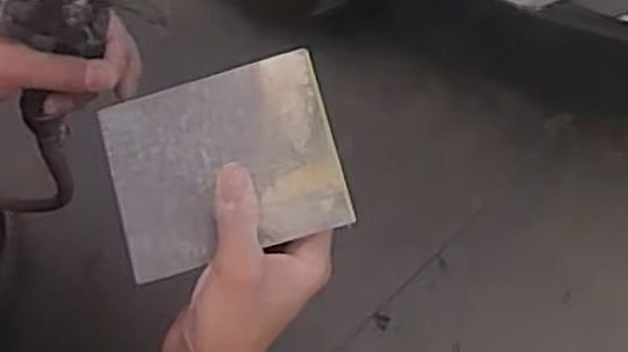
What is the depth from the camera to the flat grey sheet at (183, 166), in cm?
44.4
